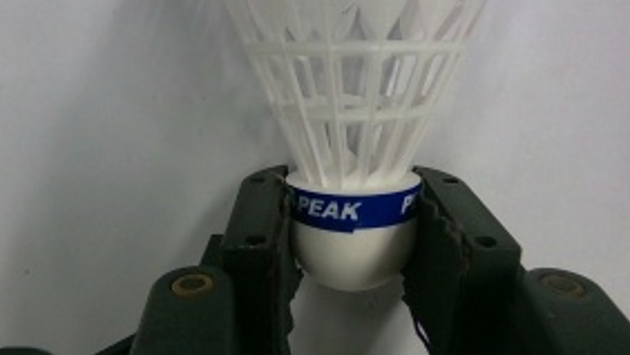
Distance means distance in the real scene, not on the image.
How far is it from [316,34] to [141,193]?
0.06m

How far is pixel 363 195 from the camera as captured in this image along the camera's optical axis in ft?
0.26

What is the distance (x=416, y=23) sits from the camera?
7.2 cm

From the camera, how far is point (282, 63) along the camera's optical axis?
77mm

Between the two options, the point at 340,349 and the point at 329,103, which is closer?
the point at 329,103

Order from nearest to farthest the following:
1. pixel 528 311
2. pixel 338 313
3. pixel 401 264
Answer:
pixel 528 311 → pixel 401 264 → pixel 338 313

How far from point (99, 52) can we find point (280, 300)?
0.07m

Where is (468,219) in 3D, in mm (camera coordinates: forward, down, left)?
(77, 7, -24)

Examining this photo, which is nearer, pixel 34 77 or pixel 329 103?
pixel 329 103

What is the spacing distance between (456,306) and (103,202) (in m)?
0.08

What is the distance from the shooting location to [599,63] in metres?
0.11

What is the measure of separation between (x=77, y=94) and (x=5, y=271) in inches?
1.65

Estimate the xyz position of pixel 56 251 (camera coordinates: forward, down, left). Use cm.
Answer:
(10.4, 1.6, 5.7)

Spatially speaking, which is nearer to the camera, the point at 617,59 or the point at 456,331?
the point at 456,331

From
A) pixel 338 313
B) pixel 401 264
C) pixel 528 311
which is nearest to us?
pixel 528 311

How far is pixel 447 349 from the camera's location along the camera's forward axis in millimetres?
75

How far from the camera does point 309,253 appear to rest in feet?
0.28

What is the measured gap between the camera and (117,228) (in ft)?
0.34

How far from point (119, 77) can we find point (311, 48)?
54 mm

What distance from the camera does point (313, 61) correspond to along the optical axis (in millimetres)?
76

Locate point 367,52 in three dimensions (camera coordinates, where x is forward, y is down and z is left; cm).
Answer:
(7.2, -1.8, -0.8)

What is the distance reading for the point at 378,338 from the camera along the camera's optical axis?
0.11 meters

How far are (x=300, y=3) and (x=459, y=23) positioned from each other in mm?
25
